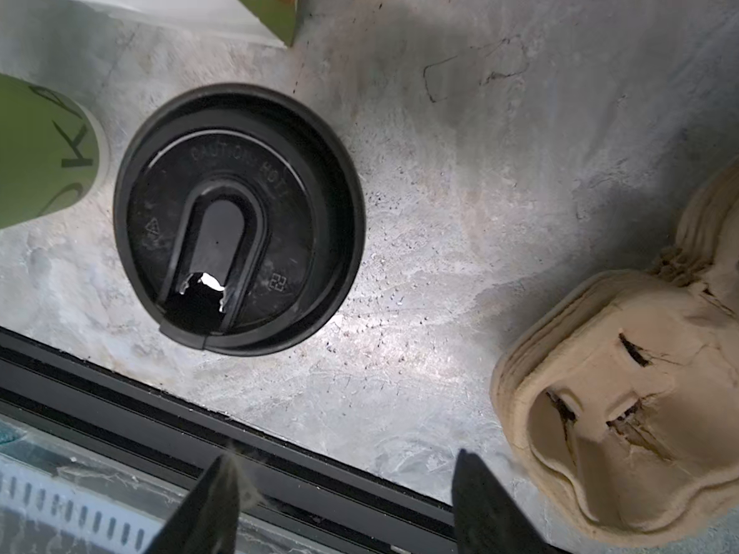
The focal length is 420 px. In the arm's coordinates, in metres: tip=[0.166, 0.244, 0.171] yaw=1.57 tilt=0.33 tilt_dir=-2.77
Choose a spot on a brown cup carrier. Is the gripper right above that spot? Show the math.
Brown cup carrier: at (649, 392)
Where the gripper would land: (373, 278)
Offset right in the image ≈ 0.146 m
Offset up in the image ≈ -0.047 m
Image right, in the arm's axes = (cos(yaw), sin(yaw)) = (cos(1.57), sin(1.57)) = (0.001, 1.000)
Image up, in the arm's axes = (-sin(yaw), cos(yaw)) = (-1.000, 0.001)
Move = offset right × image right + offset up × image up = 0.146 × (0.001, 1.000) + (-0.047) × (-1.000, 0.001) = (0.047, 0.146) m
Goal = tip + move = (0.166, 0.244) + (0.047, 0.146) = (0.213, 0.390) m
Distance to move = √(0.047² + 0.146²) = 0.153 m
Lined up (within 0.02 m)? 0.153 ≥ 0.02, so no
